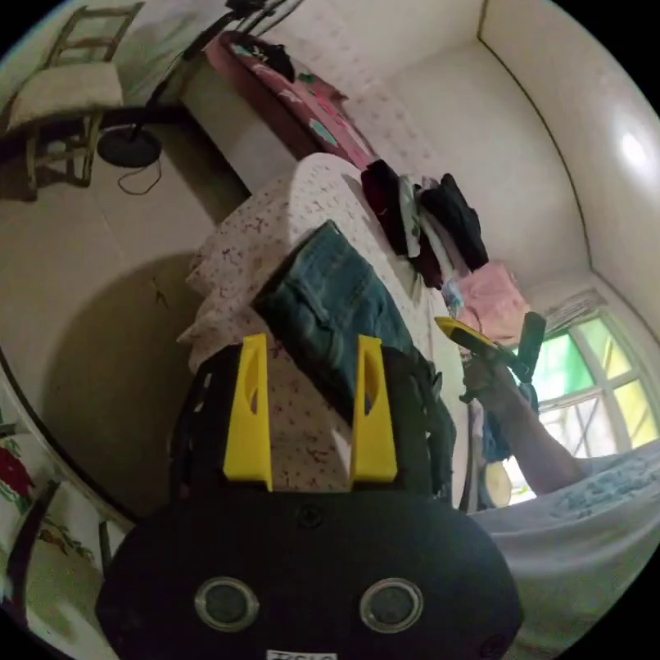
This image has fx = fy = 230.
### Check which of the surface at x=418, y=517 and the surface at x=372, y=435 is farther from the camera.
The surface at x=372, y=435 lies farther out.

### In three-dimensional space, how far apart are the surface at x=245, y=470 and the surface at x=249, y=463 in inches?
approx 0.1 in

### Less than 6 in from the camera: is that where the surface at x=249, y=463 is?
Yep

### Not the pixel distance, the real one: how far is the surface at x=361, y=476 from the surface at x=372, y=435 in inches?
~0.6 in

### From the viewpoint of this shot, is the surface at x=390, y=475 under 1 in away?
Nope

